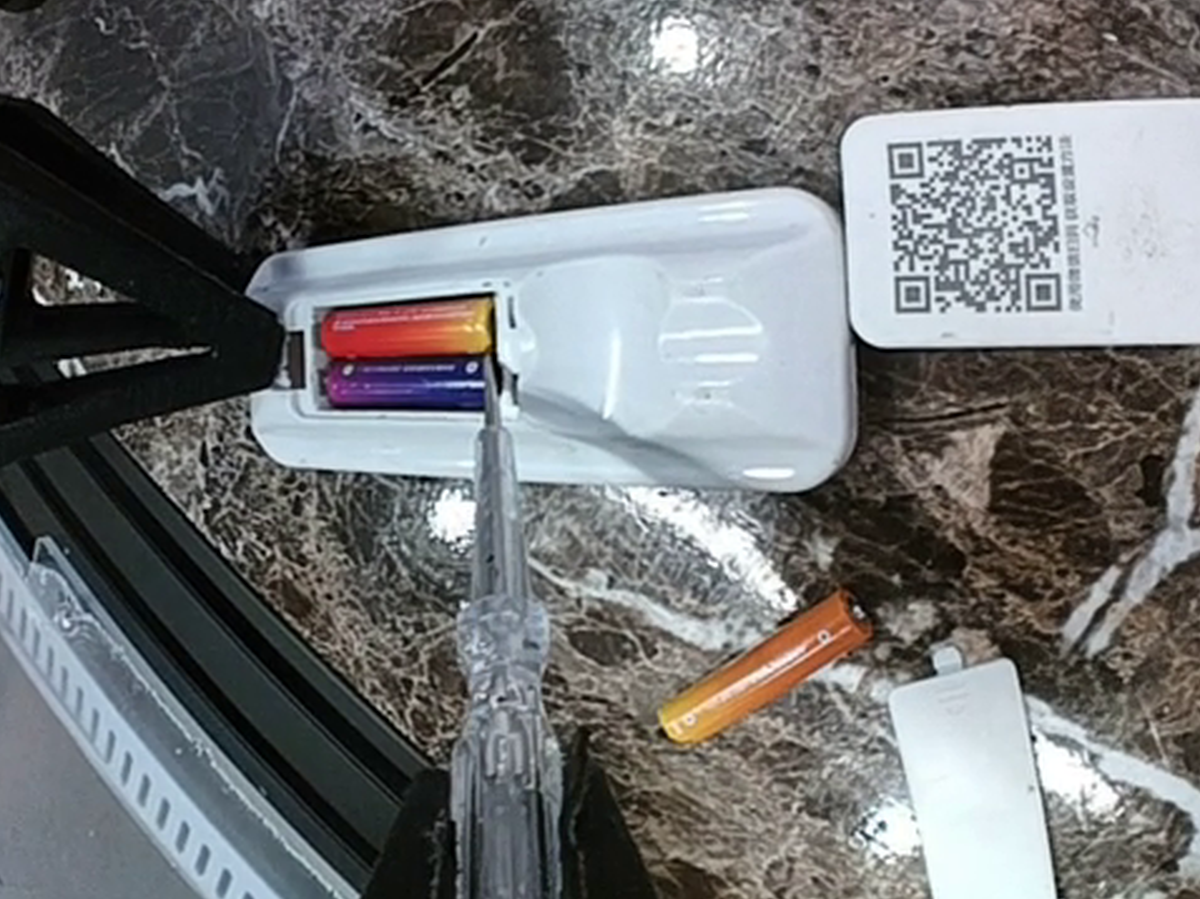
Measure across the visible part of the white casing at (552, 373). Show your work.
True span ≈ 4.6 cm
Edge pixels: (549, 216), (555, 480)
Span in pixels = √((555 − 549)² + (480 − 216)²) = 264 px
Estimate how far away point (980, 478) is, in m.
0.128
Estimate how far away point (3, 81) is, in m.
0.293
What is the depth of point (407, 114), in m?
0.187
